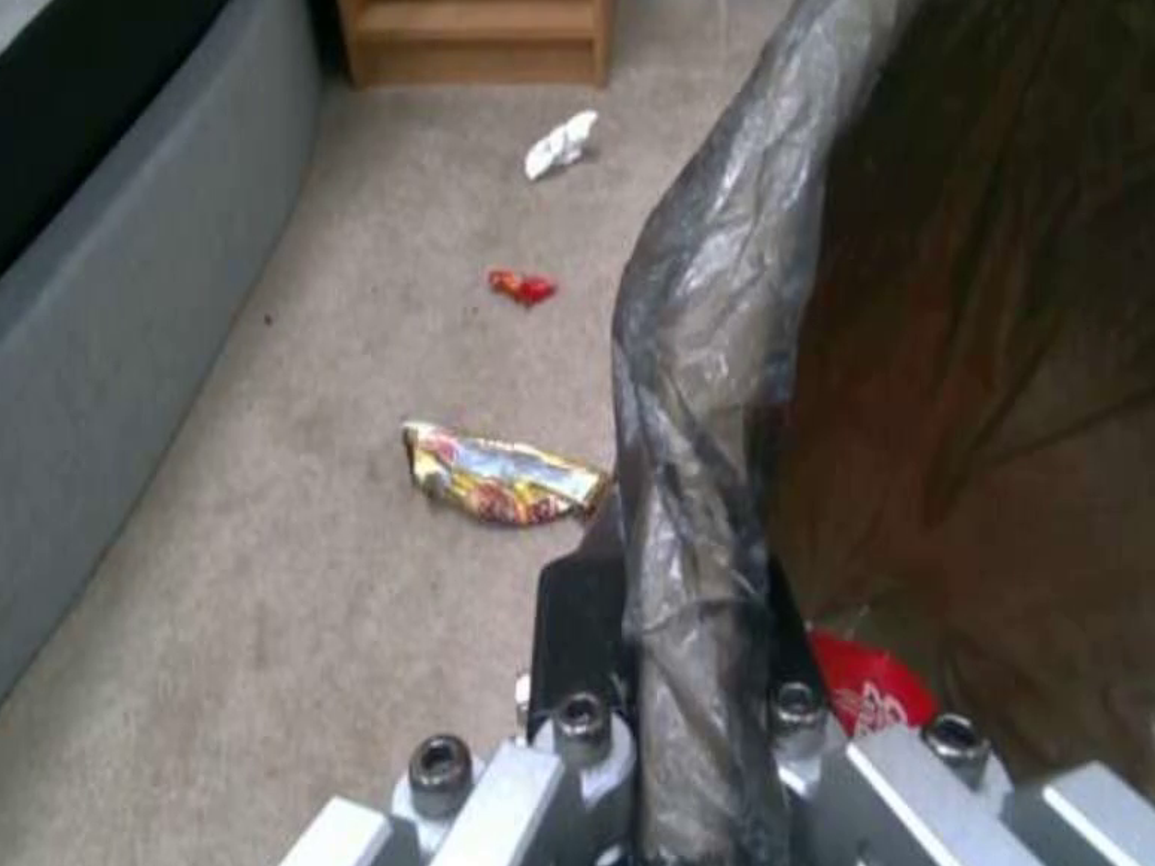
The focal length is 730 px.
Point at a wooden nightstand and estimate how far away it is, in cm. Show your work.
Position in the image: (415, 27)
Opposite edges: (345, 29), (611, 29)
Size in the image = 611 - 345 = 266 px
Real size ≈ 42.0 cm
Distance from the camera = focal length * real size / size in the image = 730 * 42.0 / 266 = 115.3 cm
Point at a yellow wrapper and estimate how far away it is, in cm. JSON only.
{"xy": [498, 482], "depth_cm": 68.8}
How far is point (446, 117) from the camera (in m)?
1.11
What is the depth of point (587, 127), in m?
1.01
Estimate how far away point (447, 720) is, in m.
0.59
